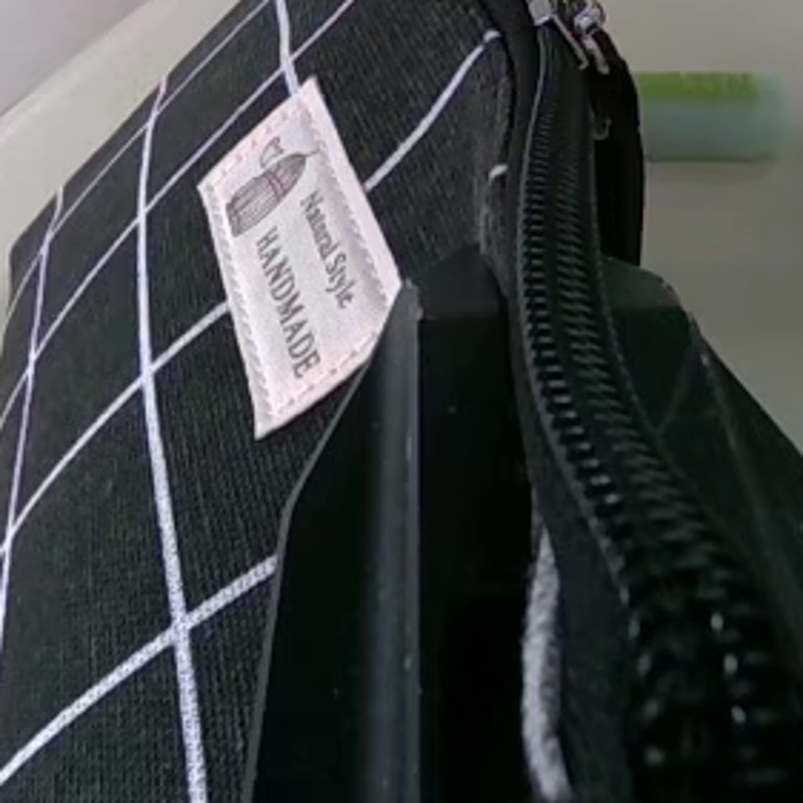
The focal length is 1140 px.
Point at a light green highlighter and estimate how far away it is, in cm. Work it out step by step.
Pixel: (692, 115)
Endpoints: (710, 75), (710, 161)
Apparent span = 161 - 75 = 86 px
Actual span ≈ 2.0 cm
Depth = focal length * actual span / apparent span = 1140 * 2.0 / 86 = 26.5 cm
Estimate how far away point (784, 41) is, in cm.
32.2
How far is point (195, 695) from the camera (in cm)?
11.9
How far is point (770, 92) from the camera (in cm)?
27.0
